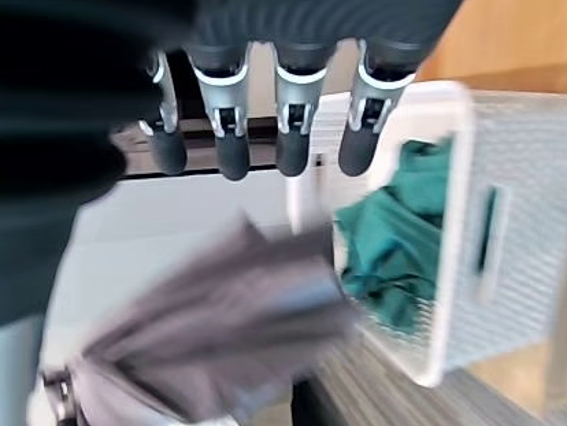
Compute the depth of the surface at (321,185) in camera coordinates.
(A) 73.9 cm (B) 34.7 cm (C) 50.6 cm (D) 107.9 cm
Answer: A
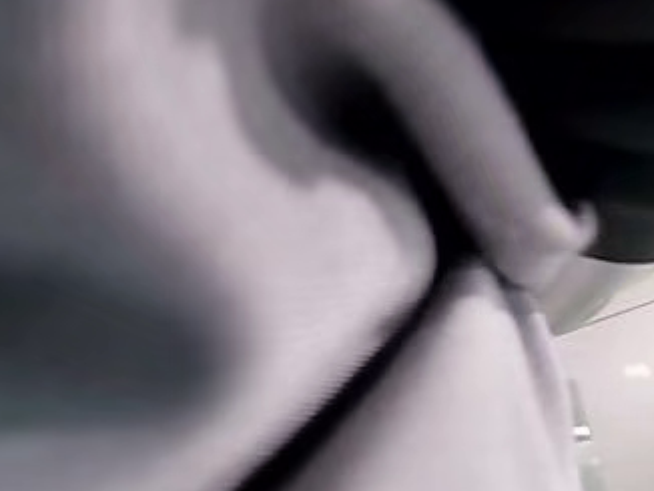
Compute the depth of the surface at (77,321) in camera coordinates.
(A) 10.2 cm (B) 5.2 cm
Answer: B
